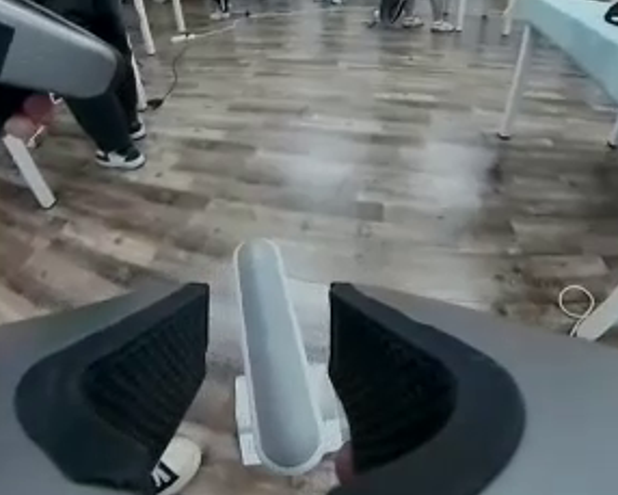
Looking at this photo, what's the depth of the surface at 502,260? Tell me briefly.
That's 1.15 metres.
What's the distance from my viewpoint to the surface at 476,98? Tell me briefly.
Estimated at 1.81 metres.
Work out how far the surface at 305,219 is from the camera's viewpoint. Tell me briefly.
Estimated at 1.29 metres.
